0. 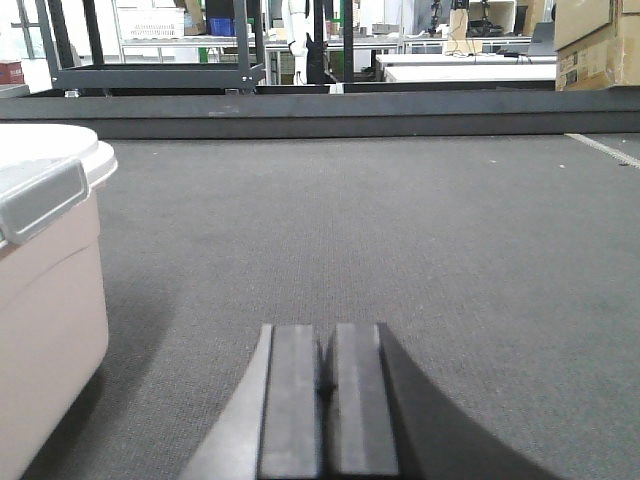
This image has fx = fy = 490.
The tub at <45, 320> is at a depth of 0.25 m.
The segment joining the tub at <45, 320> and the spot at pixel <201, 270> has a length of 0.22 m.
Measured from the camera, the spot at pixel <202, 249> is 0.51 m away.
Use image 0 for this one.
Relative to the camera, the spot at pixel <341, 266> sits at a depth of 0.47 m.
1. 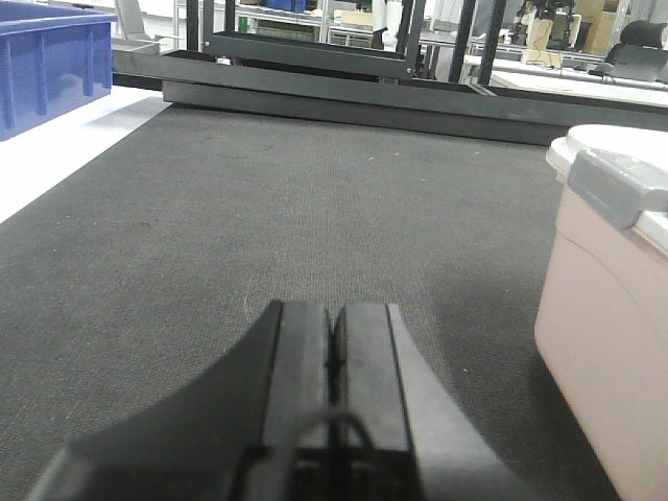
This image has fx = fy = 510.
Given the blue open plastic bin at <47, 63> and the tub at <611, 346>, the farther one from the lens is the blue open plastic bin.
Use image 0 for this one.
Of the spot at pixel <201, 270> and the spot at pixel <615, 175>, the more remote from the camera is the spot at pixel <615, 175>.
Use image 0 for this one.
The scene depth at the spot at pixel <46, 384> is 0.26 m.
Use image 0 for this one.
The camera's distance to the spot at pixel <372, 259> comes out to 0.48 m.
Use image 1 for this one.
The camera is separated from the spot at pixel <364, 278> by 0.43 m.
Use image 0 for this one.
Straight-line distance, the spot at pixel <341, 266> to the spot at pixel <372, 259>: 0.03 m.
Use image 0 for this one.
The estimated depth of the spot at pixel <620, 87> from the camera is 0.92 m.
